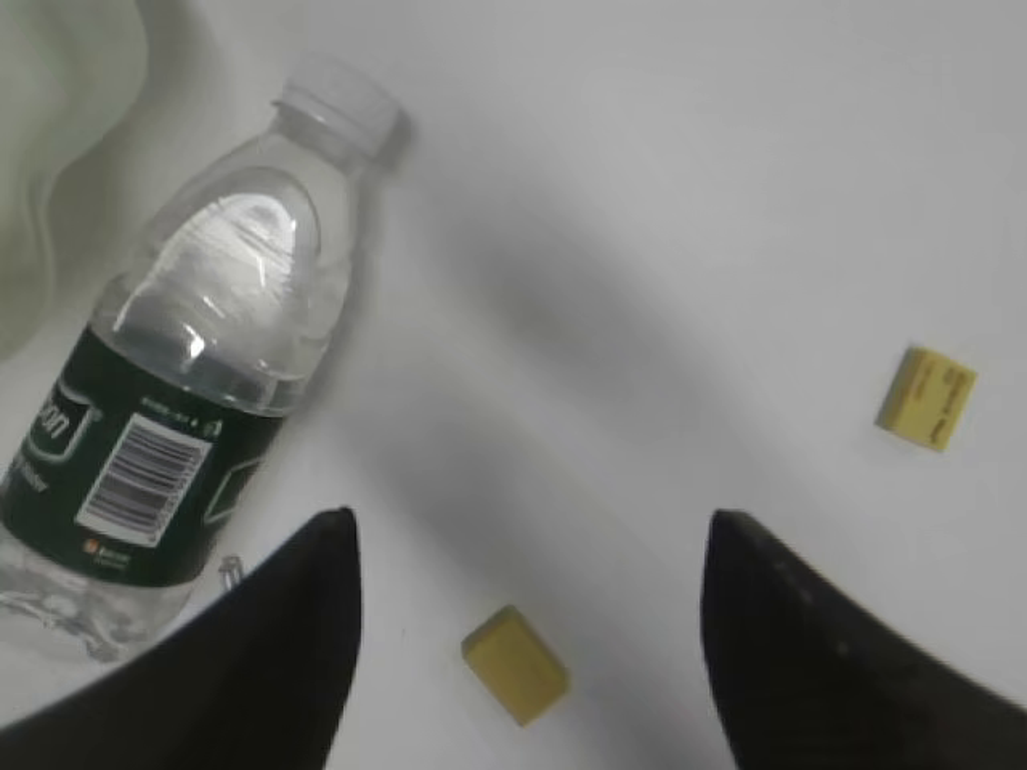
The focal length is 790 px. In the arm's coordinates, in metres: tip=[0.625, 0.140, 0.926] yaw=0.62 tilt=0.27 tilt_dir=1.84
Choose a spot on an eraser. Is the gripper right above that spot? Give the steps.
Eraser: at (933, 385)
Going straight down, the gripper lands at: (481, 400)
Error right in the picture ~ 0.155 m
Error up in the picture ~ 0.005 m
Picture right, in the arm's axes = (cos(yaw), sin(yaw)) = (cos(0.62), sin(0.62)) = (0.814, 0.581)
Picture up, in the arm's axes = (-sin(yaw), cos(yaw)) = (-0.581, 0.814)
Move = error right * picture right + error up * picture up = 0.155 * (0.814, 0.581) + 0.005 * (-0.581, 0.814) = (0.123, 0.094) m
New position = tip + move = (0.625, 0.140) + (0.123, 0.094) = (0.748, 0.234) m
Distance to move = sqrt(0.123**2 + 0.094**2) = 0.155 m
Lined up (within 0.02 m)? 0.155 >= 0.02, so no
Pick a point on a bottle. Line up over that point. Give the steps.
Bottle: at (201, 345)
Going straight down, the gripper lands at: (481, 400)
Error right in the picture ~ -0.074 m
Error up in the picture ~ 0.025 m
Picture right, in the arm's axes = (cos(yaw), sin(yaw)) = (cos(0.62), sin(0.62)) = (0.814, 0.581)
Picture up, in the arm's axes = (-sin(yaw), cos(yaw)) = (-0.581, 0.814)
Move = error right * picture right + error up * picture up = -0.074 * (0.814, 0.581) + 0.025 * (-0.581, 0.814) = (-0.075, -0.023) m
New position = tip + move = (0.625, 0.140) + (-0.075, -0.023) = (0.550, 0.117) m
Distance to move = sqrt((-0.075)**2 + (-0.023)**2) = 0.078 m
Already lined up (within 0.02 m)? 0.078 >= 0.02, so no
